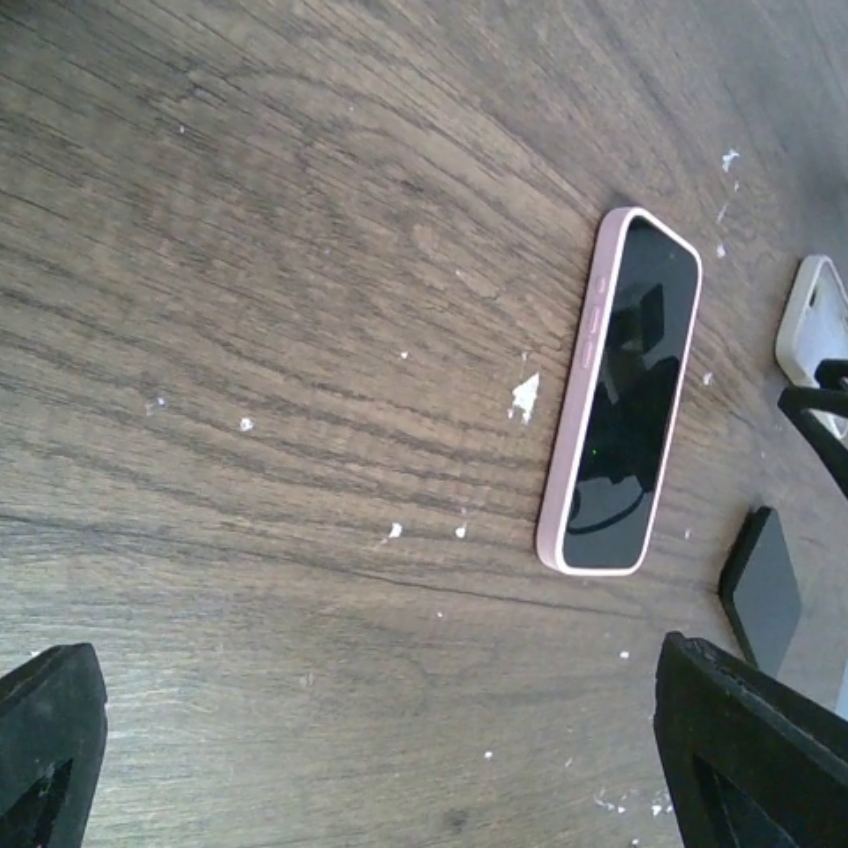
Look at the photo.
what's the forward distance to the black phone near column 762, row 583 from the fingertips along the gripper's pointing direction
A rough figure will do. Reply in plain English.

Along the tool axis, the black phone near column 762, row 583 sits beyond the tool tip by 12 inches.

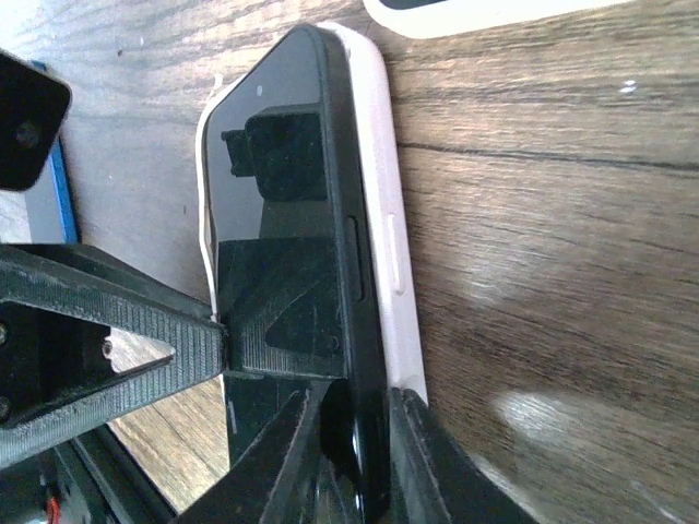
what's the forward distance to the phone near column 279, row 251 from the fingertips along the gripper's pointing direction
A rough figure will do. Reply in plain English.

Along the tool axis, the phone near column 279, row 251 sits beyond the tool tip by 1 inch.

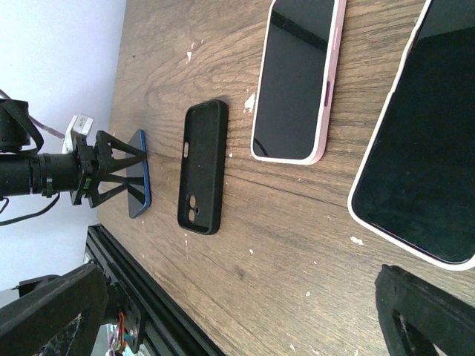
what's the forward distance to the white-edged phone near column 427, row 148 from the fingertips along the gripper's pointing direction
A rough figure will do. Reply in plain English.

Along the tool axis, the white-edged phone near column 427, row 148 sits beyond the tool tip by 3 inches.

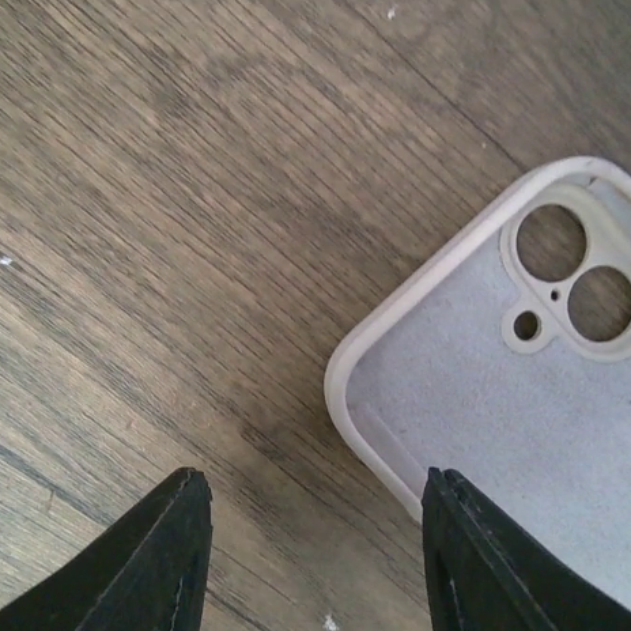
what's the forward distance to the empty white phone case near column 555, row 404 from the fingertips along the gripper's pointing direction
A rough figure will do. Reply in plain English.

Along the tool axis, the empty white phone case near column 555, row 404 sits beyond the tool tip by 1 inch.

